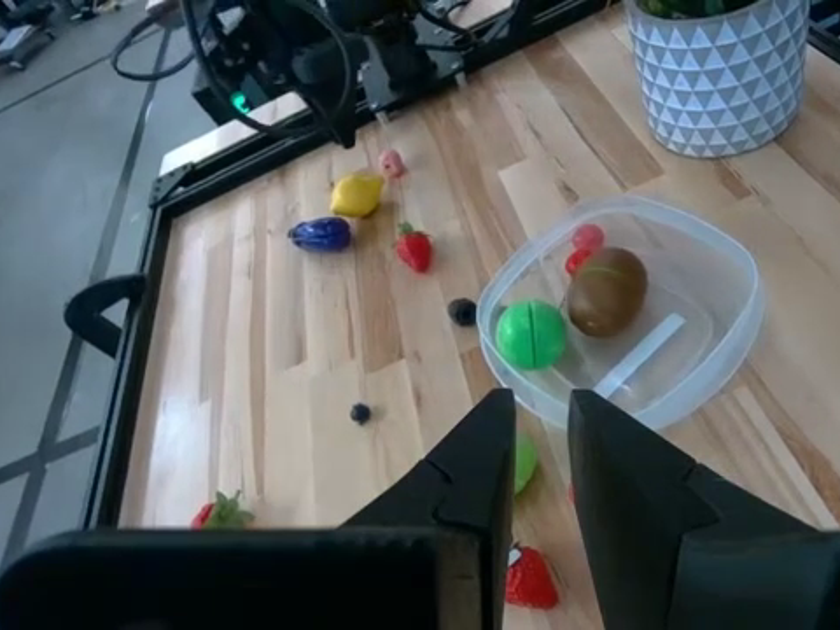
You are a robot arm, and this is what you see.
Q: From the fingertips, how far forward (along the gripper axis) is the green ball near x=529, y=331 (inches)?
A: About 9.9 inches
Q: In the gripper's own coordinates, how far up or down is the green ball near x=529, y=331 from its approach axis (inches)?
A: 3.1 inches down
